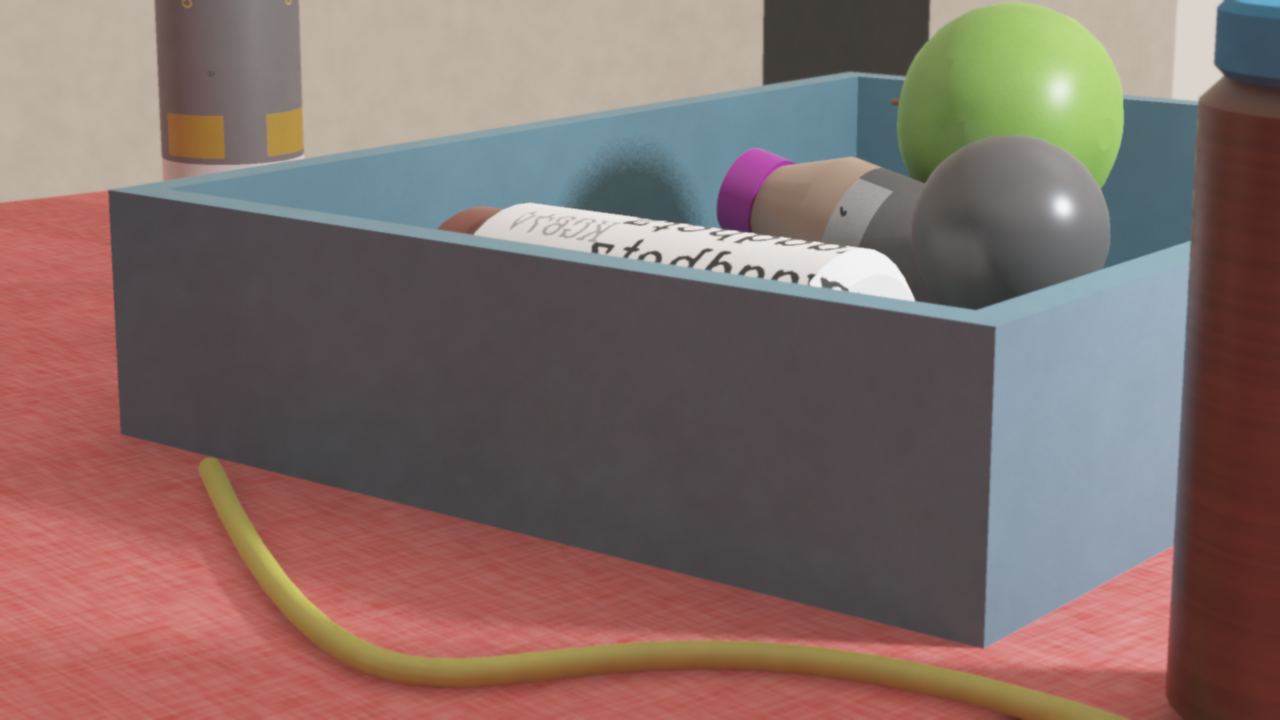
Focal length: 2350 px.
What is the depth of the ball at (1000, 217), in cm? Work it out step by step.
Physical size ~ 5.5 cm
Endpoints: (912, 246), (1097, 186)
Size in pixels = sqrt((1097 - 912)**2 + (246 - 186)**2) = 194 px
Depth = focal length * physical size / size in pixels = 2350 * 5.5 / 194 = 66.6 cm
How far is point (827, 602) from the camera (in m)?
0.560
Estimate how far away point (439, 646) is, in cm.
53.6
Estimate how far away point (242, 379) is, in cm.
67.6
